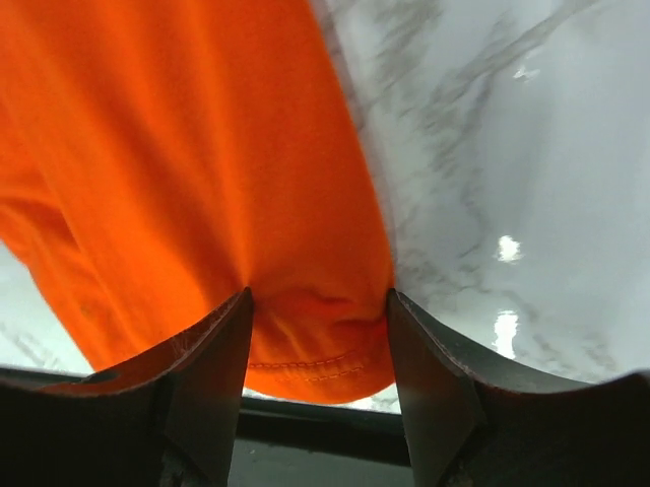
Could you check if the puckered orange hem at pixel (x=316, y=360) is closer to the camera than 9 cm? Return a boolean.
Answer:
false
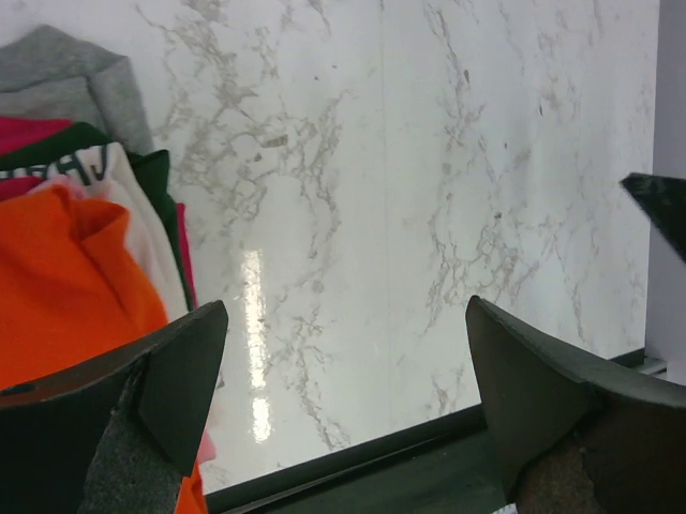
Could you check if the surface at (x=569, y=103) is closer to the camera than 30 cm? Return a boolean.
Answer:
false
